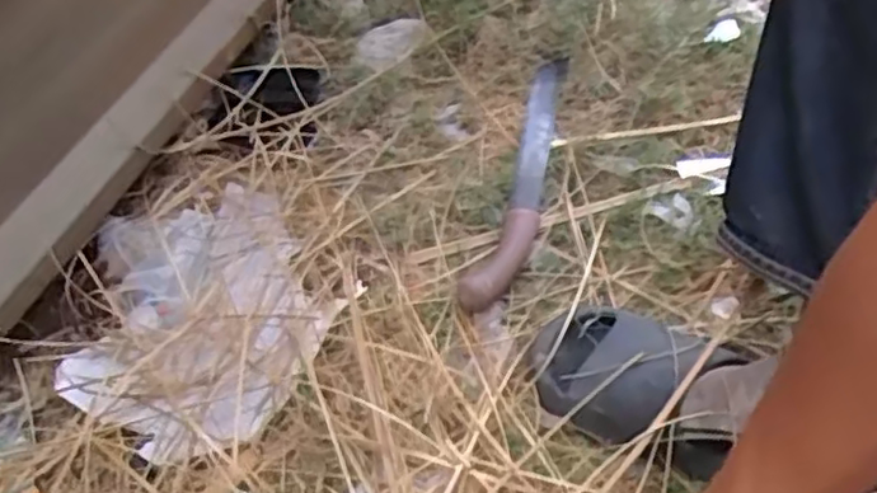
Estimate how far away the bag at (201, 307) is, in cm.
76.5
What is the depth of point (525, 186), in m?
0.84
